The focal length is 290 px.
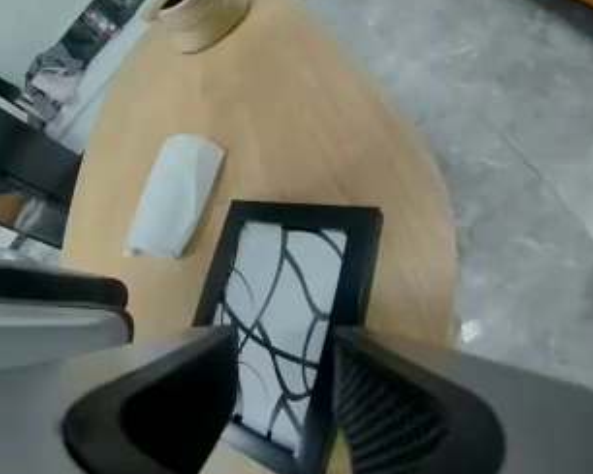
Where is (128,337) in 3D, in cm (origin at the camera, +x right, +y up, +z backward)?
(-7.6, -4.9, -12.2)

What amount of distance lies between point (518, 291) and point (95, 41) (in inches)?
85.67

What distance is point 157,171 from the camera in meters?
0.24

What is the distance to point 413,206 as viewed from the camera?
0.514ft

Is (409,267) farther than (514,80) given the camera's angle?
No

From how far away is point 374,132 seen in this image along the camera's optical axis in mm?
182

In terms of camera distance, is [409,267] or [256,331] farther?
[256,331]

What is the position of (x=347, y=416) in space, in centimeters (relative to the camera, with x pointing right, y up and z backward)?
(2.0, -7.1, -10.8)

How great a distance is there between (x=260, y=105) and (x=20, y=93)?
1.93m

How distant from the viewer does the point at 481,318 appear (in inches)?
19.49

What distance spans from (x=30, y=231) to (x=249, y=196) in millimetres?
1913

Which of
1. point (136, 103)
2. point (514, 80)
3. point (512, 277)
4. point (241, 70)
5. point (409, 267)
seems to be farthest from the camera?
point (514, 80)

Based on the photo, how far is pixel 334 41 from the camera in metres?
0.23

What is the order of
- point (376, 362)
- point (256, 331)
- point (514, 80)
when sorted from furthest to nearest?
point (514, 80)
point (256, 331)
point (376, 362)

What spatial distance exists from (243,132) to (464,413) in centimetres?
25.1

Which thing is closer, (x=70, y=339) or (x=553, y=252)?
(x=70, y=339)

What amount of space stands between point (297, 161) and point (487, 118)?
60.3cm

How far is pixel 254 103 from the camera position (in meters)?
0.26

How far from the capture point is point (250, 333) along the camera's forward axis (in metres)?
0.17

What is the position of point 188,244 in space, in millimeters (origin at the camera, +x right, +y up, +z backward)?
(-91, -8, -238)

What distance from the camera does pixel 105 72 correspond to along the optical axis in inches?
47.05

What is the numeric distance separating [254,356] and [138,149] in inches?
12.85

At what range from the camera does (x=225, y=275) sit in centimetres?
19.5
